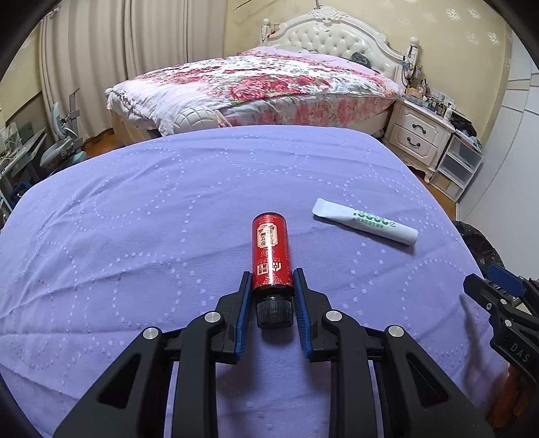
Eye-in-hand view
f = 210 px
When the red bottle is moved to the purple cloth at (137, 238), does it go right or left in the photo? Left.
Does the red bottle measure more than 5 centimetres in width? No.
